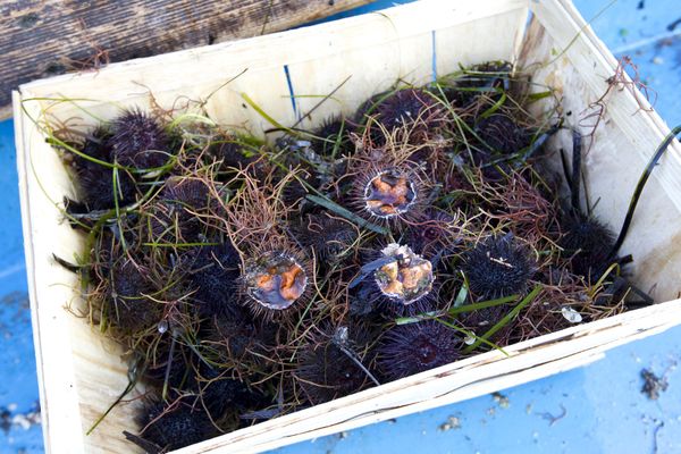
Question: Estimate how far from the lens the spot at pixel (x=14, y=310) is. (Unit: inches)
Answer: about 39.0 inches

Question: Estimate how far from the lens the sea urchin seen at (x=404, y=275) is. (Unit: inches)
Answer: about 29.7 inches

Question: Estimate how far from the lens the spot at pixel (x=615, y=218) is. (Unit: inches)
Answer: about 33.6 inches

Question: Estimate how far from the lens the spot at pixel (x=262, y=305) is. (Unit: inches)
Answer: about 29.8 inches

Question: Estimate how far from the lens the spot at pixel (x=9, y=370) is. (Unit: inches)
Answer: about 38.2 inches

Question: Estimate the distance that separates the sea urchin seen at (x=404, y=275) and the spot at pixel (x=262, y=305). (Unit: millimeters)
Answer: about 119 millimeters

